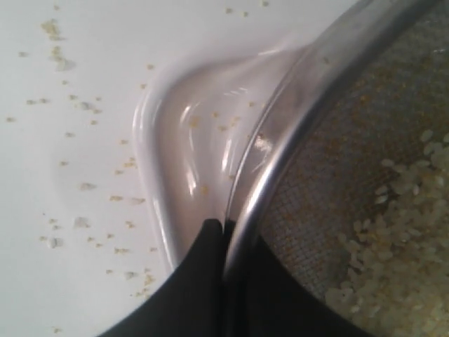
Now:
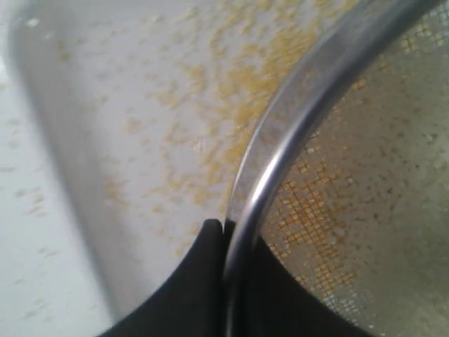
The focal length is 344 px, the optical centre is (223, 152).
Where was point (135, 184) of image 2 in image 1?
hidden
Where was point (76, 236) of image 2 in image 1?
hidden
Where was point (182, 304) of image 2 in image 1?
on the gripper
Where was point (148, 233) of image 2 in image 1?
hidden
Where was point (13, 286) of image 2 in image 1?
out of view
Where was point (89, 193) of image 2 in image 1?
hidden
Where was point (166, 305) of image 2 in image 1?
on the gripper
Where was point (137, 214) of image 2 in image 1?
hidden
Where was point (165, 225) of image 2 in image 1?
hidden
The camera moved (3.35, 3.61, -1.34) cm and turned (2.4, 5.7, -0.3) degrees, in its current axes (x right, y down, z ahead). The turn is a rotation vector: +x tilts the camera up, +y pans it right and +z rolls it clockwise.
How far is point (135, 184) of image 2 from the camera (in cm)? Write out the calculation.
Same point in image 1: hidden, so can't triangulate
Estimated depth ≈ 15.6 cm
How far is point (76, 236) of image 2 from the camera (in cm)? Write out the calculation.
Same point in image 1: hidden, so can't triangulate
Estimated depth ≈ 15.9 cm
